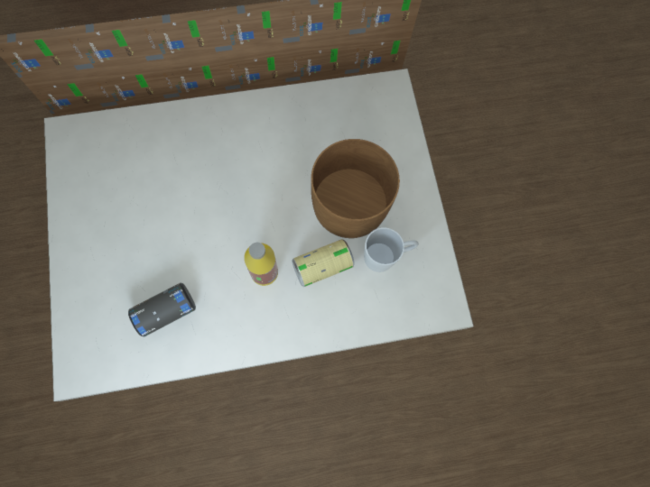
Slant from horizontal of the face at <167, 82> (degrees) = 90
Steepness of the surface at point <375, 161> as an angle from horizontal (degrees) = 88
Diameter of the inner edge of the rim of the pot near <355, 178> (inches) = 7
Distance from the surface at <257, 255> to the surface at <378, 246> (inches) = 12
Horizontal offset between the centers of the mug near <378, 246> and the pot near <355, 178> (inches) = 6
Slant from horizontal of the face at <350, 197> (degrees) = 0
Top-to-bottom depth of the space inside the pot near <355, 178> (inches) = 5
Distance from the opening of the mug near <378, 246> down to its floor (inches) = 3
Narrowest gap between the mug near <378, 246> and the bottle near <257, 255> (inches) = 7
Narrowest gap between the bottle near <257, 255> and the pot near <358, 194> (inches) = 5
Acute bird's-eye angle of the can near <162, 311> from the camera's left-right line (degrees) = 29
